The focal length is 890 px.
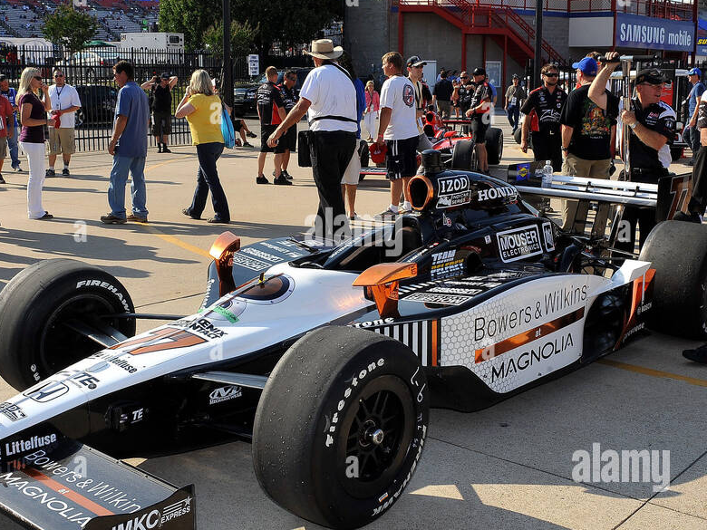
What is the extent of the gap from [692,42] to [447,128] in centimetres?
3757

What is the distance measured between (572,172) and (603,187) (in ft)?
6.15

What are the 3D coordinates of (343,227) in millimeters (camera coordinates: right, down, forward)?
(-68, -263, 6304)

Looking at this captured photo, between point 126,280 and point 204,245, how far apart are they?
5.58ft

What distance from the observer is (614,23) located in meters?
44.1

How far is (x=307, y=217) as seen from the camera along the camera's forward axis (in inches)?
424

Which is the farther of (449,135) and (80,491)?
(449,135)

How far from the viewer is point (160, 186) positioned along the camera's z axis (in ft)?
45.3

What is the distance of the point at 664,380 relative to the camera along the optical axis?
536 centimetres

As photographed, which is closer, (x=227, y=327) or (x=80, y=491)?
(x=80, y=491)

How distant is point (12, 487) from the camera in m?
3.11

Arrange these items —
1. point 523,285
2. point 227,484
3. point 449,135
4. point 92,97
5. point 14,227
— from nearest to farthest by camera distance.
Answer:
1. point 227,484
2. point 523,285
3. point 14,227
4. point 449,135
5. point 92,97

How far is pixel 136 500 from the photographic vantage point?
2.97 m

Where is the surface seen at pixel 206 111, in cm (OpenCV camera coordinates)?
(-172, -179, 1039)

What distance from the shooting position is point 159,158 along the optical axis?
1832 centimetres

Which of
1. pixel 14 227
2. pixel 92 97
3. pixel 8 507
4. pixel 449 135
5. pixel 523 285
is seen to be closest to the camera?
pixel 8 507

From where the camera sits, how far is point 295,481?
3164 mm

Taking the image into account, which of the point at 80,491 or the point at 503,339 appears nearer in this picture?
the point at 80,491

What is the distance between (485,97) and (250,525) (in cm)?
1449

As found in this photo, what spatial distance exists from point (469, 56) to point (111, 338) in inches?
1596

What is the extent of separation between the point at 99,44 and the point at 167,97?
32733 mm

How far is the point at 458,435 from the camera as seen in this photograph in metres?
4.55

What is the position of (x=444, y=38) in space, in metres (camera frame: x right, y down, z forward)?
(4.39, -10.94, 43.08)
